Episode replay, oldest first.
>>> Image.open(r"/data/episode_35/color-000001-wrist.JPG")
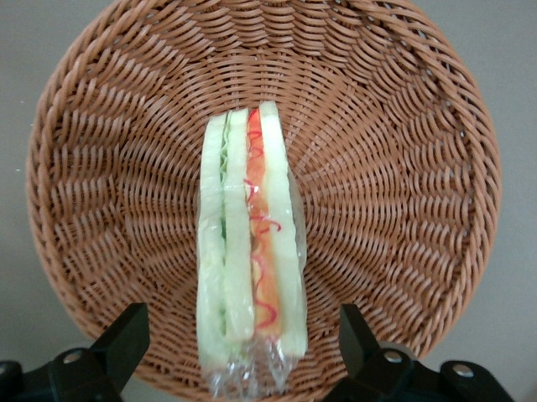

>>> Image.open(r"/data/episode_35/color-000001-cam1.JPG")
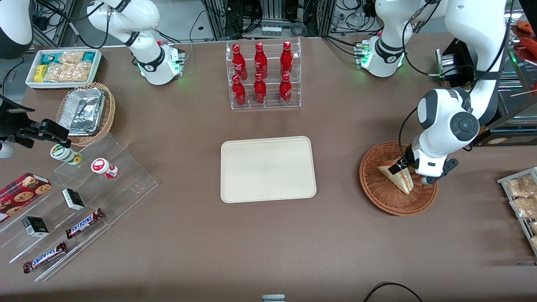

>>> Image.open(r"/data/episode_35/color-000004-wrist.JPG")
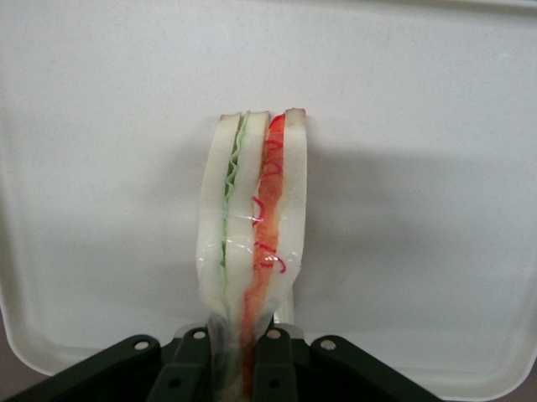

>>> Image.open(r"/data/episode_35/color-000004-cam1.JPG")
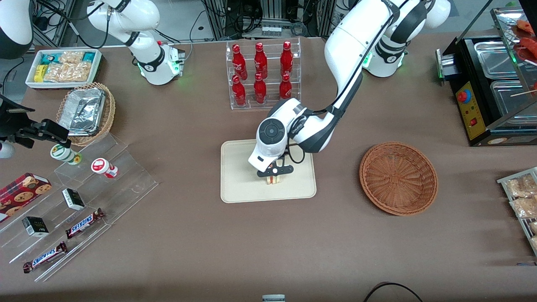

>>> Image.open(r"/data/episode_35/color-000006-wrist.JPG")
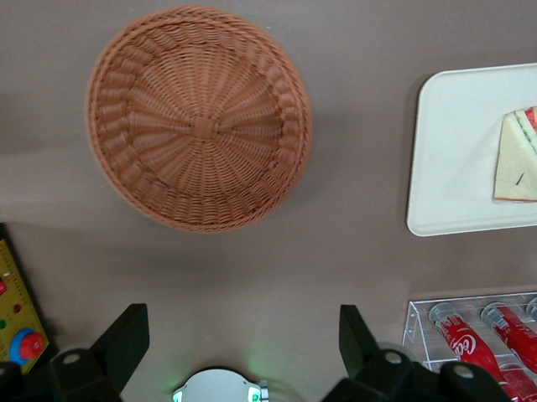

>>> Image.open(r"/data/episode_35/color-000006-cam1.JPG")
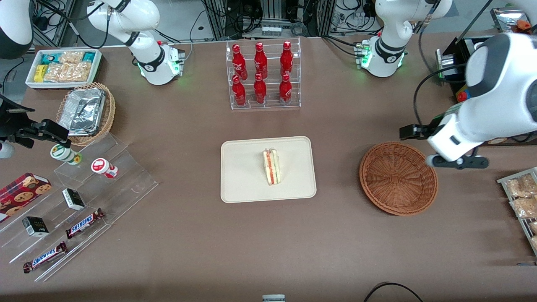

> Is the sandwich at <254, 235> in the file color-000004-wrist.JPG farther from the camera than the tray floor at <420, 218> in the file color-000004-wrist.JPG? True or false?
false
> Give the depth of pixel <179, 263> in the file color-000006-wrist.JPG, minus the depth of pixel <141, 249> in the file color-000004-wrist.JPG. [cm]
35.5 centimetres
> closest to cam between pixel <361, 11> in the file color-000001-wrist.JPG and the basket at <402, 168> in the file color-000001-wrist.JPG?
pixel <361, 11> in the file color-000001-wrist.JPG
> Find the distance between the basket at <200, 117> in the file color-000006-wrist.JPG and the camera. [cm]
46.0 centimetres
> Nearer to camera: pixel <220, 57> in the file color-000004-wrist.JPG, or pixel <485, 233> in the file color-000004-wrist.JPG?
pixel <220, 57> in the file color-000004-wrist.JPG
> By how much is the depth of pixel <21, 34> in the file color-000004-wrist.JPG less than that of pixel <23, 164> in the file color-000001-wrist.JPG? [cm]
7.8 centimetres
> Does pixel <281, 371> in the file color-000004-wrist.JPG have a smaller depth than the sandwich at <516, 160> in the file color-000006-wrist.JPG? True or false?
true
